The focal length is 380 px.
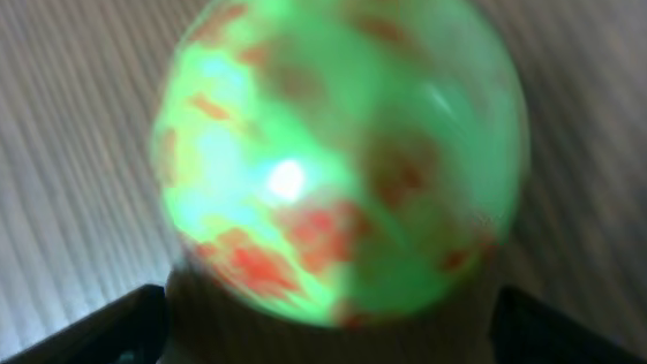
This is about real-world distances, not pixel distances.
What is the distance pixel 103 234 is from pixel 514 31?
0.15 metres

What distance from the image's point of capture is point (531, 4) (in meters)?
0.13

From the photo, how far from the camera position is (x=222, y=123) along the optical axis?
7.3cm

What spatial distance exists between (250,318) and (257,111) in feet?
0.20

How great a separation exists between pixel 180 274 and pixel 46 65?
7.8cm

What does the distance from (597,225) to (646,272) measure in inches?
0.77

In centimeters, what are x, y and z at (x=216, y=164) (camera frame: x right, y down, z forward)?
(-2.1, -0.4, 7.4)

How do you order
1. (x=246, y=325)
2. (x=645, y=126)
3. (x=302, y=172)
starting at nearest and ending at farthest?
1. (x=302, y=172)
2. (x=246, y=325)
3. (x=645, y=126)

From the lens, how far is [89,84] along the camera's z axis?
11.4cm

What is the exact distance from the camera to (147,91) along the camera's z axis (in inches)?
4.52

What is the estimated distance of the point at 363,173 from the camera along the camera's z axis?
6.9 cm

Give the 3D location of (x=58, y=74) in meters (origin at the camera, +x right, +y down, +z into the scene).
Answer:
(-0.082, -0.033, 0.114)

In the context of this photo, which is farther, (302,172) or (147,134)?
(147,134)

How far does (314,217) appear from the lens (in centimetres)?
7.0

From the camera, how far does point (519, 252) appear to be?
11.2 centimetres

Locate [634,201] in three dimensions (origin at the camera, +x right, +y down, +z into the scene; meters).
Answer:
(0.100, 0.006, 0.119)

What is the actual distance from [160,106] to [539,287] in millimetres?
126

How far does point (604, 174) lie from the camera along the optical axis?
0.12 metres

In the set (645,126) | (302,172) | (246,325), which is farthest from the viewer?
(645,126)

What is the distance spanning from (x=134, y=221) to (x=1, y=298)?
3.9 centimetres

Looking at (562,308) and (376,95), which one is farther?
(562,308)

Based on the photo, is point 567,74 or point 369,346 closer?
point 369,346

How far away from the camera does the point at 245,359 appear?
0.333ft
